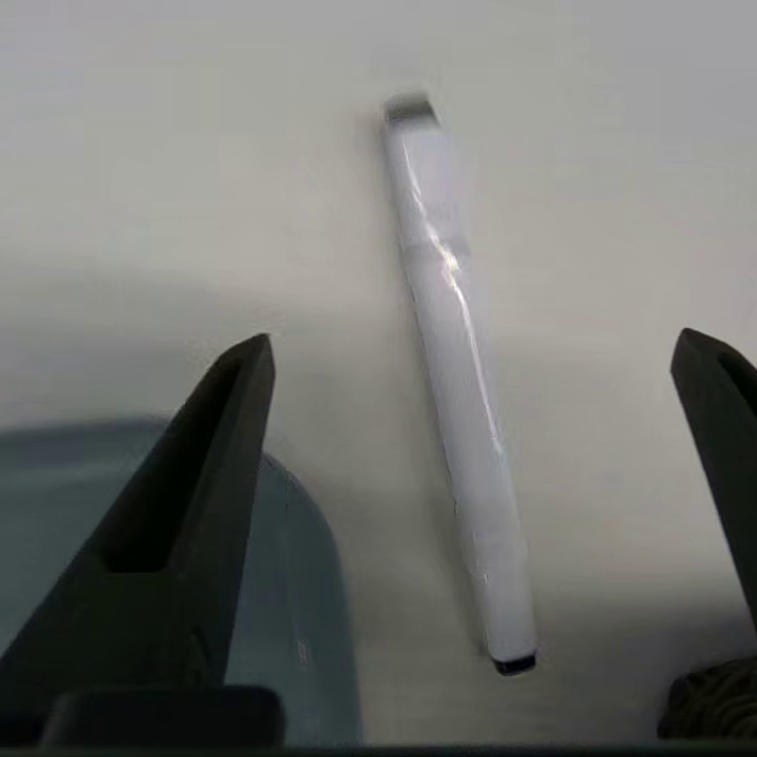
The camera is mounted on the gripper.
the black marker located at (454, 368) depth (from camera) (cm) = 18
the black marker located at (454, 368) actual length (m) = 0.16
